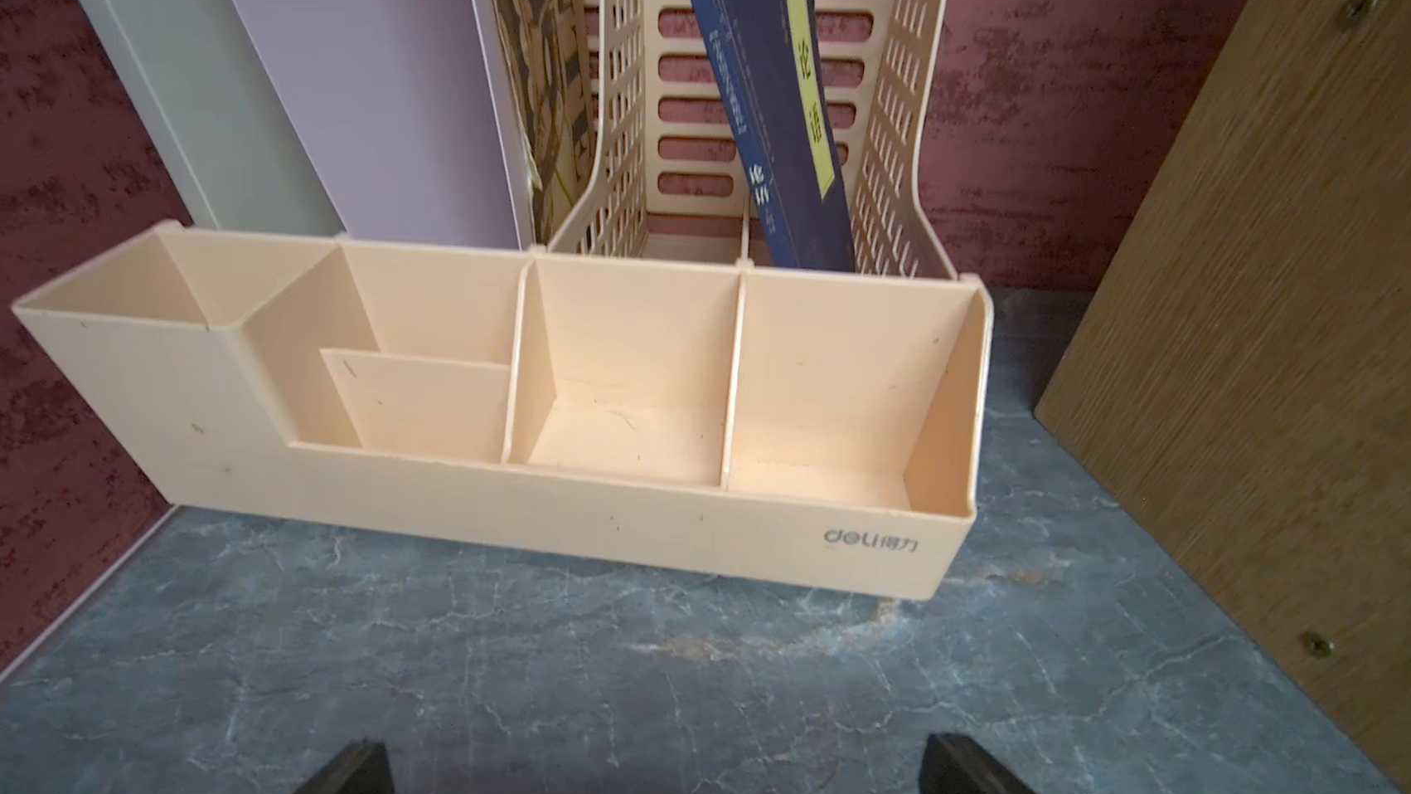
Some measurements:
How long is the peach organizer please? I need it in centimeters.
32.3 centimeters
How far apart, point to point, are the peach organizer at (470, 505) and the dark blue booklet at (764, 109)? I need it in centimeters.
18.9 centimeters
